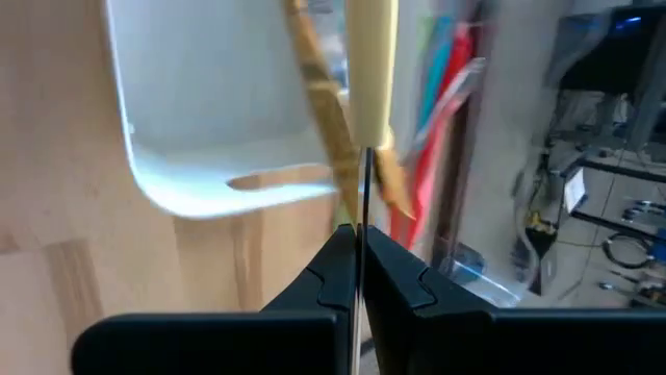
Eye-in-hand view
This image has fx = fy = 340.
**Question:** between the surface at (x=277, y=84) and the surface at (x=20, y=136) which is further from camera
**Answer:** The surface at (x=277, y=84).

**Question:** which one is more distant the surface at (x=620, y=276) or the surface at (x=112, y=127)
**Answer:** The surface at (x=620, y=276).

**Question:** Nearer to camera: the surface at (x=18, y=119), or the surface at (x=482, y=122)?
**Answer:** The surface at (x=18, y=119).

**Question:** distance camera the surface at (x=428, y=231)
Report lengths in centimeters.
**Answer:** Approx. 38.0cm.

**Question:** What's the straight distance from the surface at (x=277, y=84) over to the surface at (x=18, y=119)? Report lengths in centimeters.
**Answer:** Approx. 13.1cm.

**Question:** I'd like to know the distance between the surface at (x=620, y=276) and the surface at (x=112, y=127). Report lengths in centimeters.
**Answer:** Approx. 456.1cm.

